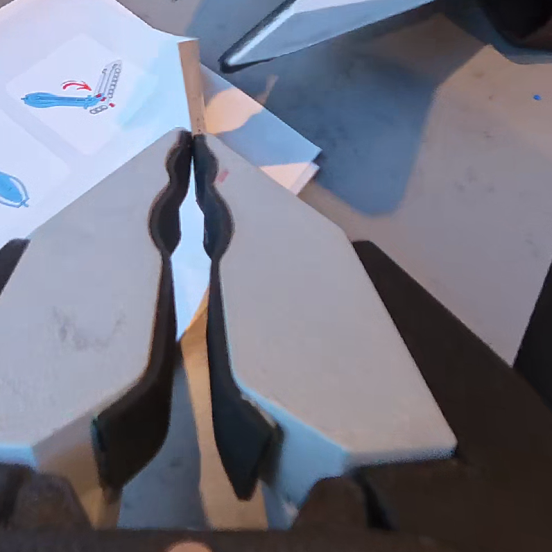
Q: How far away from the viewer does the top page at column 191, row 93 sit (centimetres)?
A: Its depth is about 14.9 cm.
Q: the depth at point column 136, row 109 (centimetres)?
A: 19.2 cm, roughly.
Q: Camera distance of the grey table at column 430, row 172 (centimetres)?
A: That's 23.4 cm.
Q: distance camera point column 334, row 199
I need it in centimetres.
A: About 21.2 cm.
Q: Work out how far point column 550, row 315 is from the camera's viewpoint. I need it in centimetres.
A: It's roughly 33.6 cm from the lens.
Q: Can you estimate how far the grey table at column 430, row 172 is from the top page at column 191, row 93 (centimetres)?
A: That's roughly 12.0 cm.
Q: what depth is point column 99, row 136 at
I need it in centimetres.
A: Approximately 18.3 cm.
